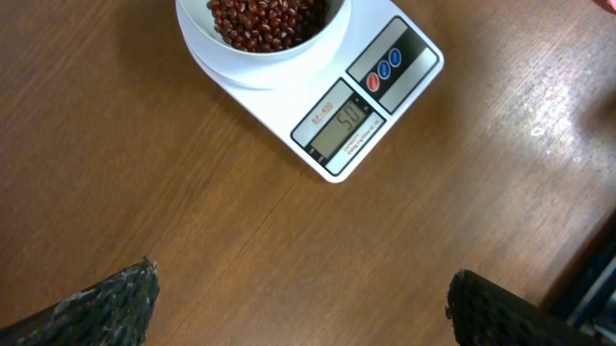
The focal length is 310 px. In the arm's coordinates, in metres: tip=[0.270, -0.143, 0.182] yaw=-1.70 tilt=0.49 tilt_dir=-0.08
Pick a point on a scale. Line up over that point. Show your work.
Scale: at (371, 106)
Going straight down, the gripper lands at: (311, 218)
Error right in the image ≈ 0.050 m
Error up in the image ≈ 0.100 m
Image right, in the arm's axes = (cos(yaw), sin(yaw)) = (cos(-1.70), sin(-1.70)) = (-0.129, -0.992)
Image up, in the arm's axes = (-sin(yaw), cos(yaw)) = (0.992, -0.129)
Move = error right × image right + error up × image up = 0.050 × (-0.129, -0.992) + 0.100 × (0.992, -0.129) = (0.093, -0.062) m
Goal = tip + move = (0.270, -0.143) + (0.093, -0.062) = (0.363, -0.205) m
Length of the move = √(0.093² + (-0.062)²) = 0.112 m
Lined up before moving (within 0.02 m)? 0.112 ≥ 0.02, so no
